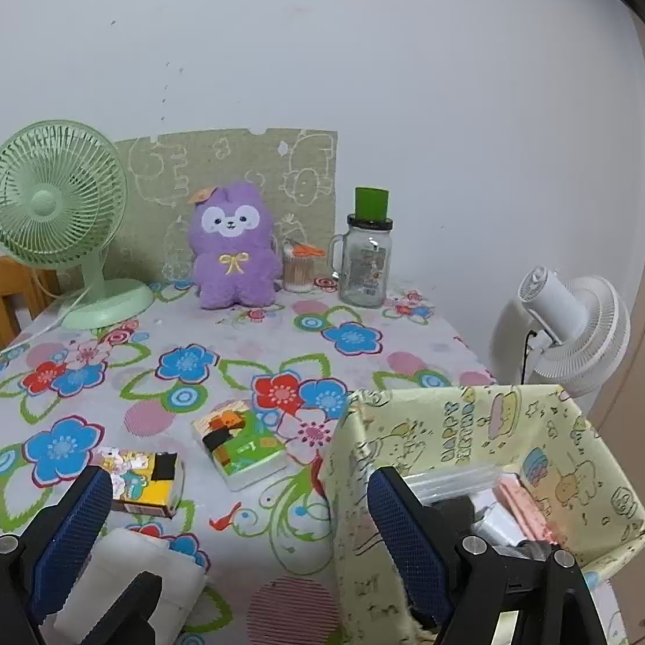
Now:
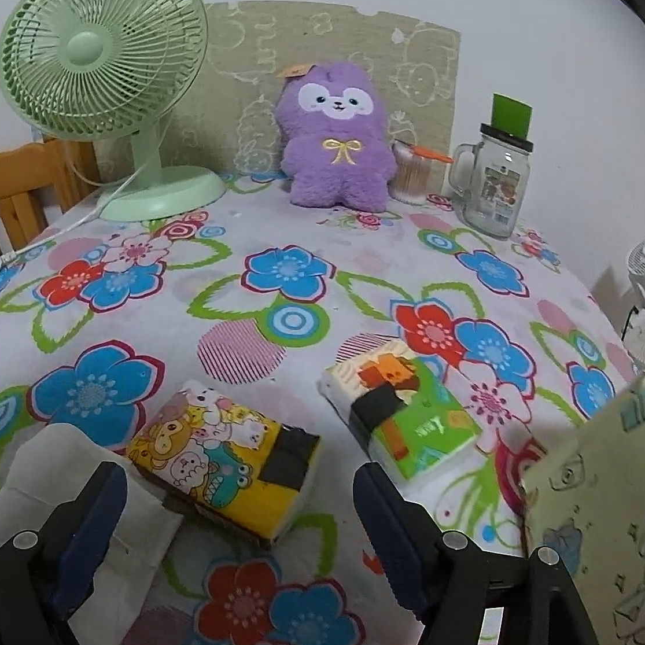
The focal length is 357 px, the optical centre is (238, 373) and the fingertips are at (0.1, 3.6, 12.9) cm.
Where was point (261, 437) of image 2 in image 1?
[147, 462]
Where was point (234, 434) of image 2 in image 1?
[133, 465]
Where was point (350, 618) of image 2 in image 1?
[201, 554]
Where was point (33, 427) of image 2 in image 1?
[27, 466]
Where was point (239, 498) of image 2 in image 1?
[144, 491]
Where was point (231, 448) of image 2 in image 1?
[133, 471]
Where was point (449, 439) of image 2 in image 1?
[259, 453]
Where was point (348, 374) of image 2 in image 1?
[202, 424]
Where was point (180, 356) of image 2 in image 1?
[114, 423]
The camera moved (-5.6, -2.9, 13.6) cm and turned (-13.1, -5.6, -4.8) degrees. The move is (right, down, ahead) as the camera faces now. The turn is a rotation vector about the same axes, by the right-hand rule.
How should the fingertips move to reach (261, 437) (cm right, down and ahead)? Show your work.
In image 1: (147, 462)
Lens distortion: too large to triangulate
Depth by eye ≈ 14.9 cm
Right of the camera = (x - centre x) * depth / focal length = (261 - 238) * 14.9 / 357 = 1.0 cm
Down from the camera = (y - centre y) * depth / focal length = (437 - 373) * 14.9 / 357 = 2.7 cm
Offset = (right, down, depth) - fingertips = (1.0, 2.7, 14.9) - (0.1, 3.6, 12.9) = (0.9, -0.9, 2.0) cm
If I closed now, would that point be between the fingertips? no
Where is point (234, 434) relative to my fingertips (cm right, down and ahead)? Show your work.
In image 1: (133, 465)
Lens distortion: too large to triangulate
Depth by eye ≈ 15.1 cm
Right of the camera = (x - centre x) * depth / focal length = (234 - 238) * 15.1 / 357 = -0.2 cm
Down from the camera = (y - centre y) * depth / focal length = (434 - 373) * 15.1 / 357 = 2.6 cm
Offset = (right, down, depth) - fingertips = (-0.2, 2.6, 15.1) - (0.1, 3.6, 12.9) = (-0.3, -1.0, 2.2) cm
If I closed now, would that point be between the fingertips? no
